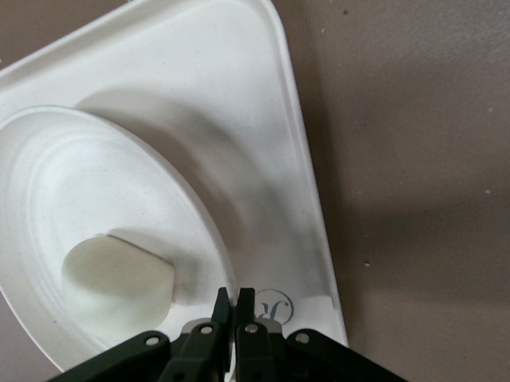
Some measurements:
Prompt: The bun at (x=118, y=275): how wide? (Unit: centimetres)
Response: About 6.5 cm.

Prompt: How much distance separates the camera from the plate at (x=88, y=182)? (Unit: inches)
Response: The plate at (x=88, y=182) sits about 7.6 in away.

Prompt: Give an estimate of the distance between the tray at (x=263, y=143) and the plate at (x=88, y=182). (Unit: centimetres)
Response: I'd say 11.8 cm.

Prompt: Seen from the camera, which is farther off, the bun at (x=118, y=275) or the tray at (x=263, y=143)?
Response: The bun is deeper.

